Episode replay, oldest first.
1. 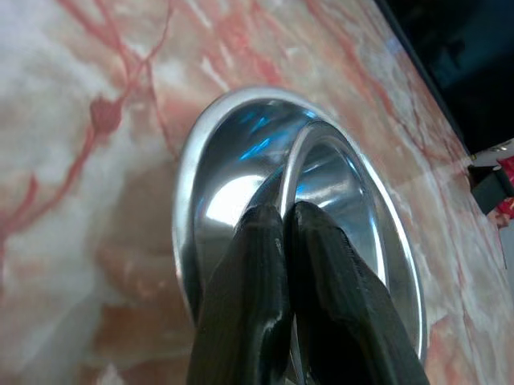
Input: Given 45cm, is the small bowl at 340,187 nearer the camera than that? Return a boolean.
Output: True
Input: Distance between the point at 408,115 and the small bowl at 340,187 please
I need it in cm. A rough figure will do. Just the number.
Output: 42
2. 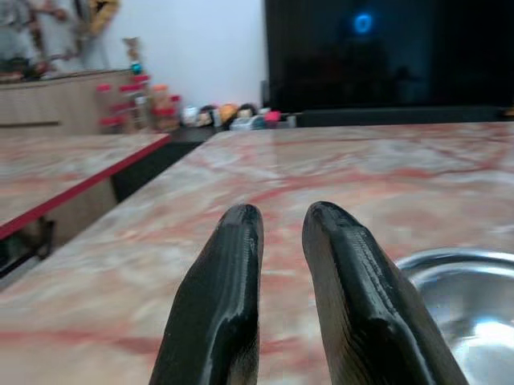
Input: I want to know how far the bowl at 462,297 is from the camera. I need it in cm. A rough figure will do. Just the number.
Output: 24
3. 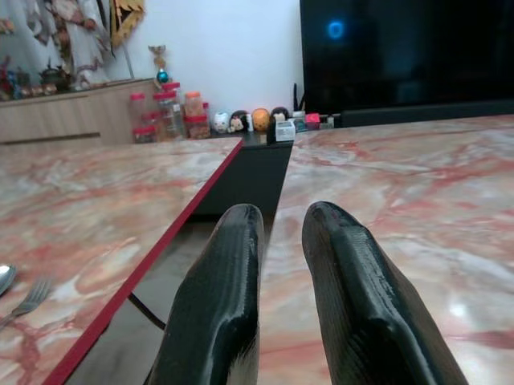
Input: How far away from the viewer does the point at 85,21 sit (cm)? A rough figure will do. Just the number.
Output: 156
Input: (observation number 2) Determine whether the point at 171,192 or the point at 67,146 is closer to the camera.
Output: point at 171,192
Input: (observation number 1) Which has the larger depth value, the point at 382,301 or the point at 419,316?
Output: point at 419,316
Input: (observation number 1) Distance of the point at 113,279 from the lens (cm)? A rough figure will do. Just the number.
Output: 12
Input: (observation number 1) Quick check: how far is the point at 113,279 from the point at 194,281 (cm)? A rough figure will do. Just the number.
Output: 3
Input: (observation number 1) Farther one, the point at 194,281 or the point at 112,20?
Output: point at 112,20
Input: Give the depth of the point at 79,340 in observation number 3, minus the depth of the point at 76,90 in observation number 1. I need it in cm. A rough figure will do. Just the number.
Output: 16
